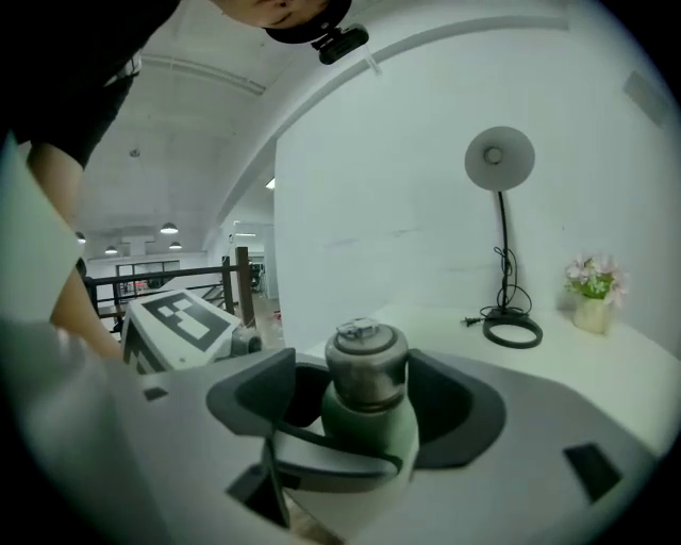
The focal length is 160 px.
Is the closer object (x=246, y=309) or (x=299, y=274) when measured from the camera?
(x=299, y=274)

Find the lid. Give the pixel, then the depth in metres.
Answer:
(367, 362), 0.083 metres

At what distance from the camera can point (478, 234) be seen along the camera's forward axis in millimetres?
429

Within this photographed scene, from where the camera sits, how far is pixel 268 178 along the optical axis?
3.400 metres

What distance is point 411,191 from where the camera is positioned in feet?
1.821

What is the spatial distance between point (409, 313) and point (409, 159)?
23.36 inches

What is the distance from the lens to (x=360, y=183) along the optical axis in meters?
0.695

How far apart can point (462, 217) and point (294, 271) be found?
3.226 ft

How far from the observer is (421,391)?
0.066 m

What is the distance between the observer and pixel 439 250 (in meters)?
0.514

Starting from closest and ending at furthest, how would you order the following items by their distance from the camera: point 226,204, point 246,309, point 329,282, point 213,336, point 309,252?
point 213,336 < point 329,282 < point 309,252 < point 246,309 < point 226,204

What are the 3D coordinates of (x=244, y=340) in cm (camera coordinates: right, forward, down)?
(-7.4, 10.0, 5.0)

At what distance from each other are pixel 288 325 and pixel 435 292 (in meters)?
1.064

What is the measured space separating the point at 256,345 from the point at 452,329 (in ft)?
1.410

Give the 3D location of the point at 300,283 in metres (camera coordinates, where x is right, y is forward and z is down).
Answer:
(-0.301, 1.031, 0.076)

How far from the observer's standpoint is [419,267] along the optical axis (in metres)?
0.564

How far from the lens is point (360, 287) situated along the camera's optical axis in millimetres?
738

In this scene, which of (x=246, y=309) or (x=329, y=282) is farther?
(x=246, y=309)
